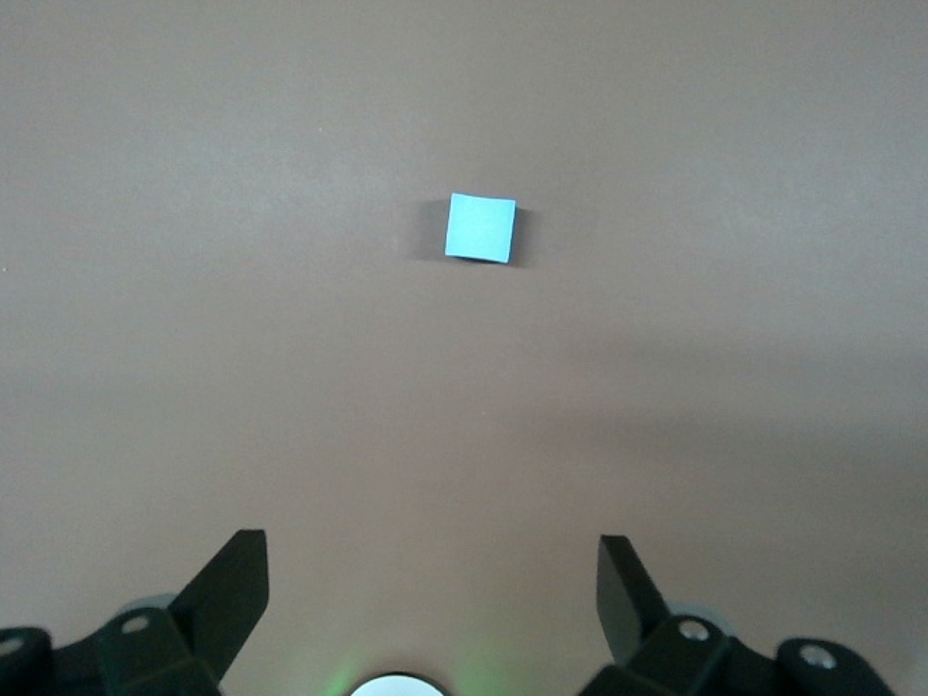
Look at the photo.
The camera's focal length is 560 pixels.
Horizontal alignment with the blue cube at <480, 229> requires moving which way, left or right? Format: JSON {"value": "right"}
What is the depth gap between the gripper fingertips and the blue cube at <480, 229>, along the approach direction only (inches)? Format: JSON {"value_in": 15.4}
